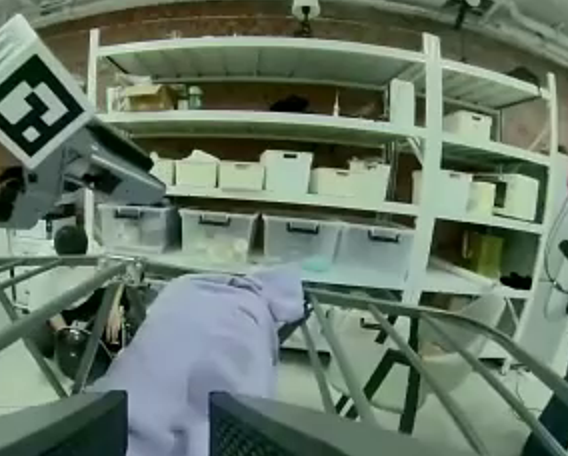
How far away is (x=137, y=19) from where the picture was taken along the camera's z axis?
199.6 cm

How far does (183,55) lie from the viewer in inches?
63.80

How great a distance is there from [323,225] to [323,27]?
1.573 meters

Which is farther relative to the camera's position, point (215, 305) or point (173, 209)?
point (173, 209)

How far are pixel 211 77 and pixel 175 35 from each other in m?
0.509

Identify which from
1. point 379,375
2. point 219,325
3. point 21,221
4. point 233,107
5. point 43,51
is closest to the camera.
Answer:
point 43,51

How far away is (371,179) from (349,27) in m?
1.247

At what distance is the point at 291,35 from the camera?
2174mm

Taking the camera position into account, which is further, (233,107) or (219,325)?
(233,107)

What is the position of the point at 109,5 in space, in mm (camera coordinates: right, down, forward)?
(-1217, -1849, 1853)

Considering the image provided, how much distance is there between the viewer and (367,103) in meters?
2.288

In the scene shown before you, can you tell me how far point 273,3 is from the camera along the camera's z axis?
2.125 meters

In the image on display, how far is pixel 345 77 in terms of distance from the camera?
210.5 centimetres

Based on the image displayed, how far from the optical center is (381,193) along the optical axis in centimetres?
190.3

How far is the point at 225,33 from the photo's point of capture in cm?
210.8

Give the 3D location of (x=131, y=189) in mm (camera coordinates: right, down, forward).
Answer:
(-130, -36, 240)

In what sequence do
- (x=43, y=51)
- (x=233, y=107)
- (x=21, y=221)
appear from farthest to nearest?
1. (x=233, y=107)
2. (x=21, y=221)
3. (x=43, y=51)

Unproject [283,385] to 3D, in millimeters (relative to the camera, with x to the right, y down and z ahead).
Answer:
(37, 852, 1599)

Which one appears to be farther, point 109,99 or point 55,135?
point 109,99

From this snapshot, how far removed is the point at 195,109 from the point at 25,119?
1.612 m

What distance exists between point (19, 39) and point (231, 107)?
2.189 m

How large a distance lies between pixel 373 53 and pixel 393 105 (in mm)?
300

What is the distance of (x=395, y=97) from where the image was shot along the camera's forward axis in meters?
1.716
